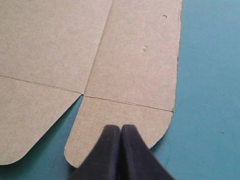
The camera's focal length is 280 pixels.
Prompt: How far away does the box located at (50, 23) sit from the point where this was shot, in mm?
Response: 361

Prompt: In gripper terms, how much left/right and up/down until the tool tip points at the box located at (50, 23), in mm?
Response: left by 88, up by 4

